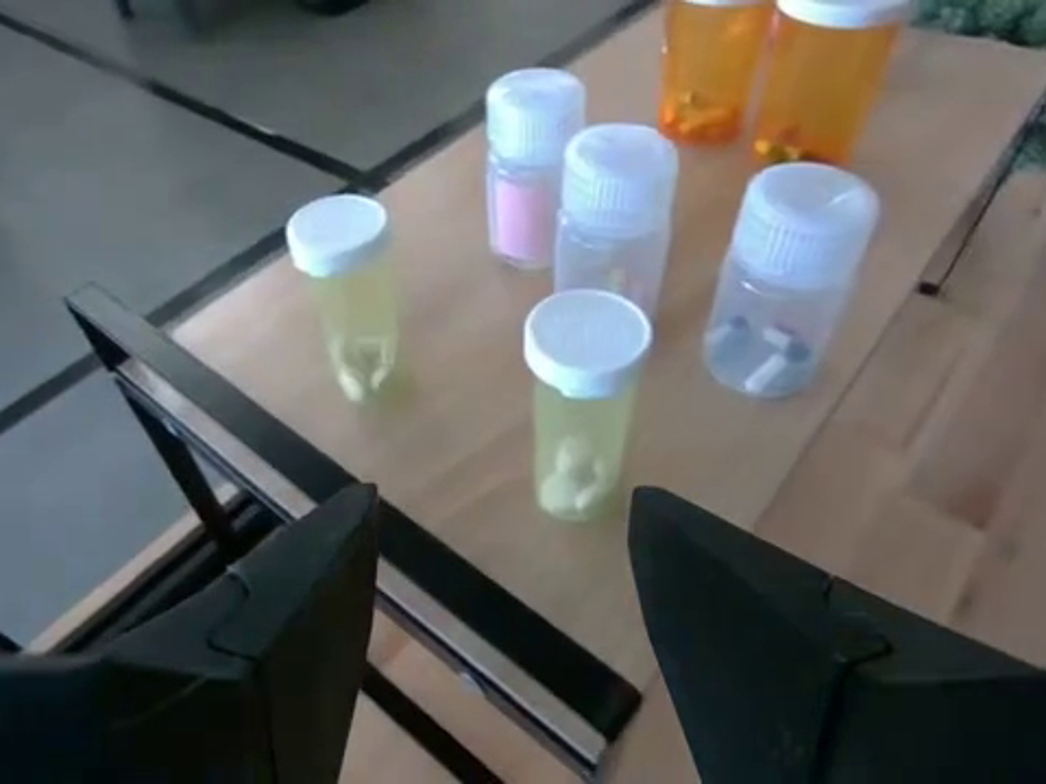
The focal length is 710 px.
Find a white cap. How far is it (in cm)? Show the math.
Location: (587, 329)
Endpoints: (526, 344), (648, 344)
Size in the image = 648 − 526 = 122 px
True size ≈ 2.5 cm
Distance from the camera = focal length × true size ÷ size in the image = 710 × 2.5 ÷ 122 = 14.5 cm
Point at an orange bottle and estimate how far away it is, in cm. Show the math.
Location: (694, 57)
Endpoints: (662, 67), (753, 73)
Size in the image = √((753 − 662)² + (73 − 67)²) = 91 px
True size ≈ 3.7 cm
Distance from the camera = focal length × true size ÷ size in the image = 710 × 3.7 ÷ 91 = 28.9 cm
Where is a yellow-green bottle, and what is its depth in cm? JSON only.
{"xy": [341, 227], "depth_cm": 18.4}
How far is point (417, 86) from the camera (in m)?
2.614
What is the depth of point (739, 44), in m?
0.277
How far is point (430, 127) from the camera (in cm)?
239.6
